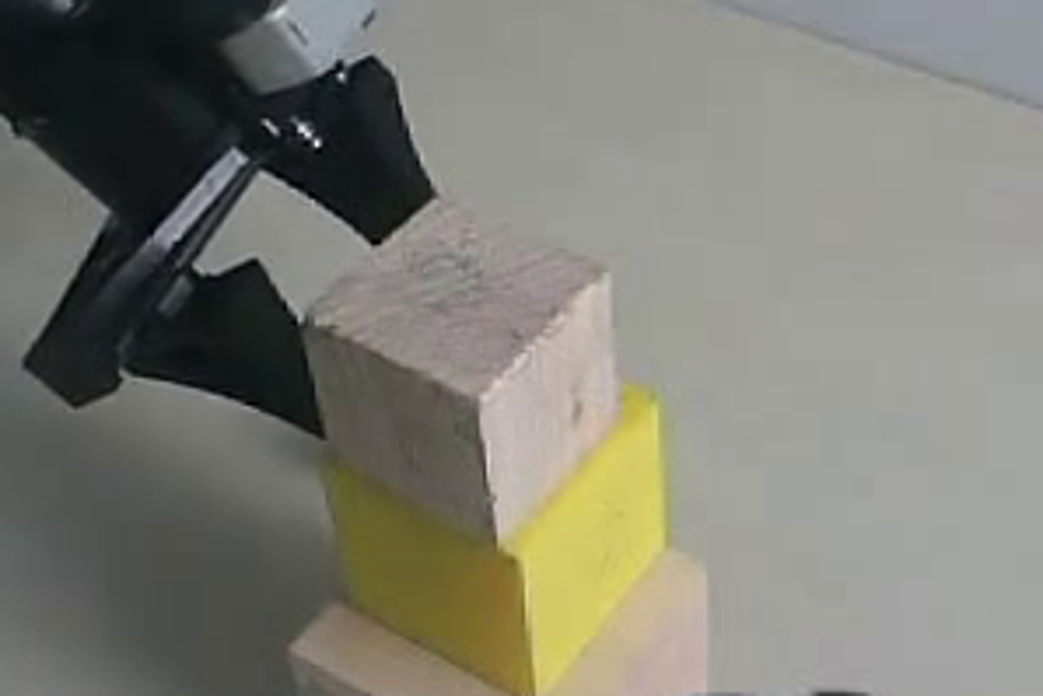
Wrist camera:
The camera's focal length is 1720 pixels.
From the yellow cube at (519, 606), is the small wood cube at (463, 344) down or up in the frame?
Answer:
Up.
Considering only width, is the small wood cube at (463, 344) narrow enough to pass between fingers opened to 5cm? True or false?
Answer:
False.
